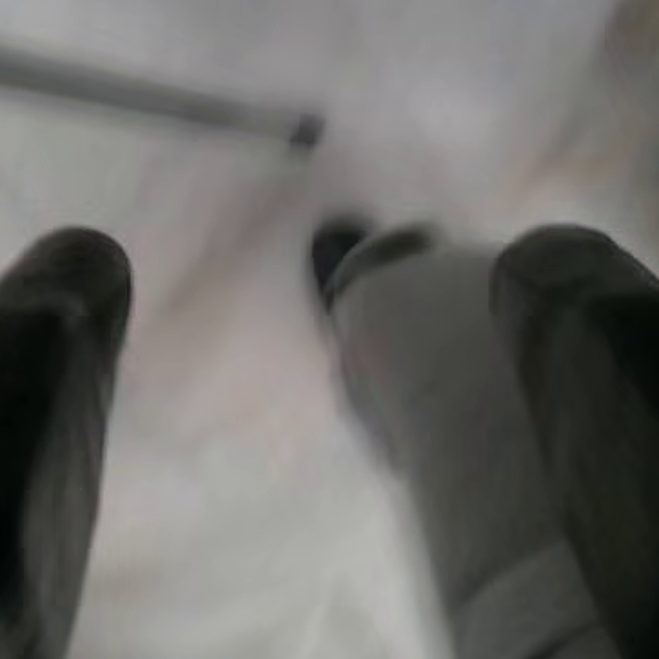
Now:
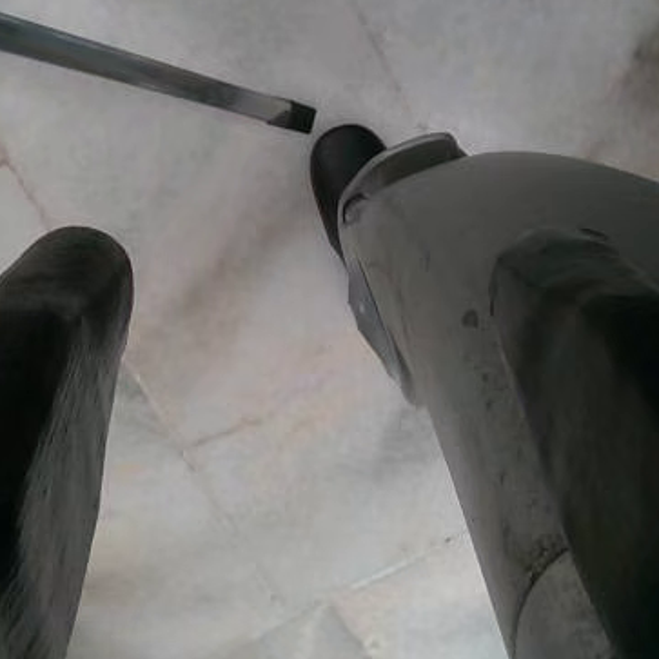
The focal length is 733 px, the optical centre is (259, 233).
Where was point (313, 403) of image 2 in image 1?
[308, 392]
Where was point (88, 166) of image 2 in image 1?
[68, 167]
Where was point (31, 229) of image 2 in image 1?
[16, 234]
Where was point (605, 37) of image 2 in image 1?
[580, 6]
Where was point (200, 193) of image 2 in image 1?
[182, 187]
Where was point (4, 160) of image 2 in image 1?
out of view
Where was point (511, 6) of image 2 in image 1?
out of view
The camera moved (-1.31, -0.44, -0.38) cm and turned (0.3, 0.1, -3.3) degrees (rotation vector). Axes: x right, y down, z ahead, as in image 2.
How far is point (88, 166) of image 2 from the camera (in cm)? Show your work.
Same point in image 1: (68, 167)
Lens distortion: small
With the camera's turn undone = (68, 167) rotated by (-0.3, -0.1, 3.3) degrees = (71, 160)
Parallax in x = 71 - 88 = -17 px
Pixels from centre = 71 - 259 = -188 px
Depth = (focal length * move right - pixels from centre * move ahead) / parallax = (733 * (-1.31) - (-188) * (-0.38)) / (-17) = (-960.23 - 71.44) / (-17) = -1031.67 / (-17) = 60.7 cm
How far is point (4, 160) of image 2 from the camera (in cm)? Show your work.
Same point in image 1: out of view, so can't triangulate
Depth by eye ~ 60.2 cm
